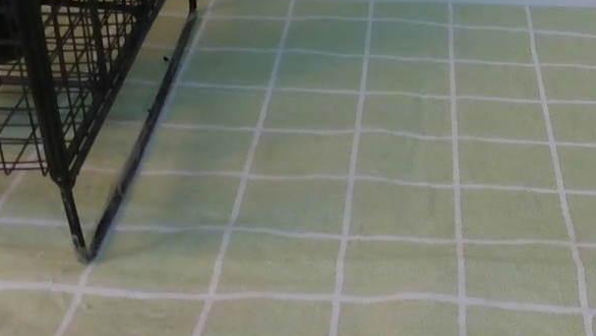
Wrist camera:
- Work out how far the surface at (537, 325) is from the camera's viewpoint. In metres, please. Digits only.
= 0.349
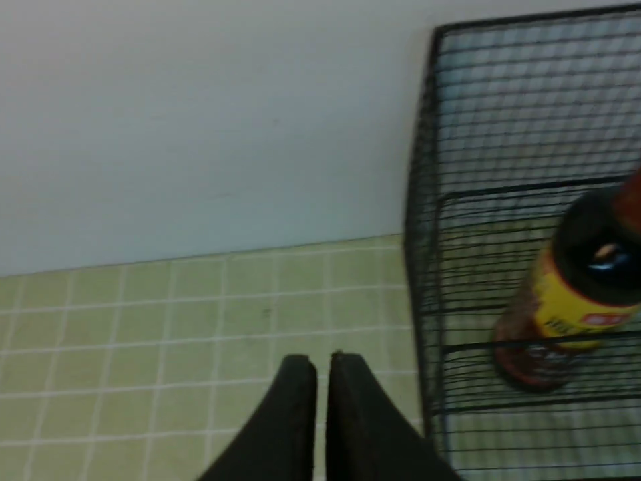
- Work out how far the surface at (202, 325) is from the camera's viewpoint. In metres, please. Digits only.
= 0.536
